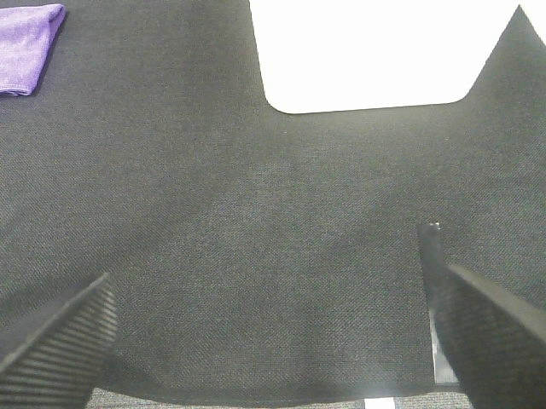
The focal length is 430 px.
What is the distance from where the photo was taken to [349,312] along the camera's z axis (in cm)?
34.0

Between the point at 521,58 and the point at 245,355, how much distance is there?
1.477ft

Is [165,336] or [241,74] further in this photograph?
[241,74]

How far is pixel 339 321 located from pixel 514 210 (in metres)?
0.192

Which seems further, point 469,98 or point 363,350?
point 469,98

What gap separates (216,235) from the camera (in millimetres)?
380

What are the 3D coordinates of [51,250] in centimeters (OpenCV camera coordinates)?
(-19.3, 5.3, 37.5)

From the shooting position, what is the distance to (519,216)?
384 mm

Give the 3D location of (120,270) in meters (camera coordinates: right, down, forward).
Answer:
(-0.129, 0.068, 0.363)

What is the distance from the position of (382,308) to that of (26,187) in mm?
345

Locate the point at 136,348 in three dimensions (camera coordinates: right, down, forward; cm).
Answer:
(-10.4, 12.1, 32.8)

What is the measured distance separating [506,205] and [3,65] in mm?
558

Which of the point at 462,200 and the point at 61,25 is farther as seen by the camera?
the point at 61,25

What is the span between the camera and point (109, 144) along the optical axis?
0.441 metres

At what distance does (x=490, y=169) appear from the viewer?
1.355ft

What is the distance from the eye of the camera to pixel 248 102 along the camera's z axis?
47.0 cm

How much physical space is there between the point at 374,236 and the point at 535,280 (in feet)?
0.429

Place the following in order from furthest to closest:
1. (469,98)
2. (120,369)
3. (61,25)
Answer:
(61,25) > (469,98) > (120,369)

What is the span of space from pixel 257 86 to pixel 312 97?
0.255 feet

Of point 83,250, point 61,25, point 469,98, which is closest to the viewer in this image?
point 83,250

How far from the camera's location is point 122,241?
379 mm

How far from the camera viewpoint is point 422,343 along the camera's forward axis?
32.5 centimetres

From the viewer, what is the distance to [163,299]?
349mm
